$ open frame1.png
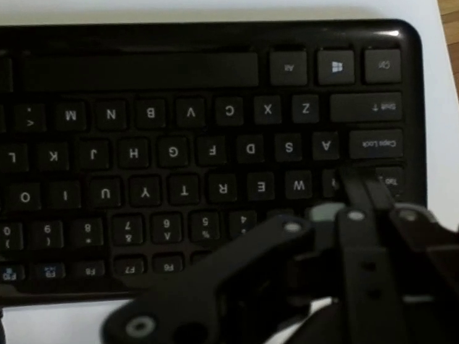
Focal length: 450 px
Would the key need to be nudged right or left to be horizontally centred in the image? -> Left.
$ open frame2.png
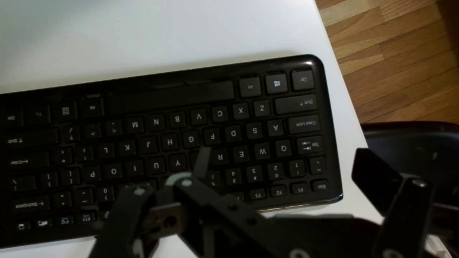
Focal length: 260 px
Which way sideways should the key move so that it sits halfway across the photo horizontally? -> Right.
